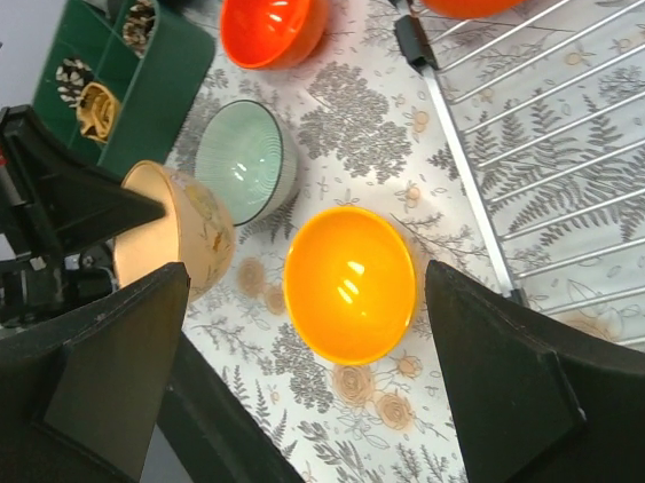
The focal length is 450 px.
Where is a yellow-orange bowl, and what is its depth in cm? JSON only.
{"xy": [348, 269], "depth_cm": 36.0}
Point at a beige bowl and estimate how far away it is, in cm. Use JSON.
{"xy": [196, 237], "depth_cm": 28.1}
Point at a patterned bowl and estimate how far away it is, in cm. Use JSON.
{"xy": [246, 160], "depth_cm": 44.4}
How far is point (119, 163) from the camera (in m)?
0.51
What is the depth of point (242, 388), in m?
0.45
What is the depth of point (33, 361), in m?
0.07
